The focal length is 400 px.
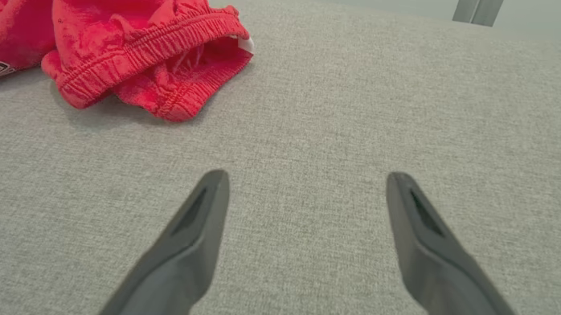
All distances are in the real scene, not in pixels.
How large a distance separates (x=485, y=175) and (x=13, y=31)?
0.308m

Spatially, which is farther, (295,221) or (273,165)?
(273,165)

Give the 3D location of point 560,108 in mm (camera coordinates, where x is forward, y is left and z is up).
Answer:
(279, -207, 37)

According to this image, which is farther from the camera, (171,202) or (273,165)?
(273,165)

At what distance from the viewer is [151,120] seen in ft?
0.814

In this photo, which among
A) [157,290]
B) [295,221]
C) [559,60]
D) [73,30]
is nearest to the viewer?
[157,290]

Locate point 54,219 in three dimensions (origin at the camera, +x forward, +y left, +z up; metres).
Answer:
(0.194, 0.111, -0.031)

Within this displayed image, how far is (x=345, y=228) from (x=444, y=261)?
0.120 m

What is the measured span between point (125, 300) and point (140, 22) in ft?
0.705

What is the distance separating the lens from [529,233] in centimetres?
19.6

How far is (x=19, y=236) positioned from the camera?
187 millimetres

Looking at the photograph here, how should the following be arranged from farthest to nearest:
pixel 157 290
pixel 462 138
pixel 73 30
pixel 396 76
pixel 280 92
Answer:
pixel 396 76 → pixel 280 92 → pixel 462 138 → pixel 73 30 → pixel 157 290

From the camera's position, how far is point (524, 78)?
0.311 meters

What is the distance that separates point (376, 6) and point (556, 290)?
65.1 cm

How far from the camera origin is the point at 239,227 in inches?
7.60

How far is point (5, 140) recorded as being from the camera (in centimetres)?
23.4

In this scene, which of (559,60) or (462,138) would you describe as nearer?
(462,138)

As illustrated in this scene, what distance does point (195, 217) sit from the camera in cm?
9.0

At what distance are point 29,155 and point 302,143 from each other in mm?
156

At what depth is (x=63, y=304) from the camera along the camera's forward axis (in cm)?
16.6

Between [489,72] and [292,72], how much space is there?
16.3 centimetres

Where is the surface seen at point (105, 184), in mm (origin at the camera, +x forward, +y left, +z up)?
(210, 92, -14)

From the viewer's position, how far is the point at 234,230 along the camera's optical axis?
192 mm
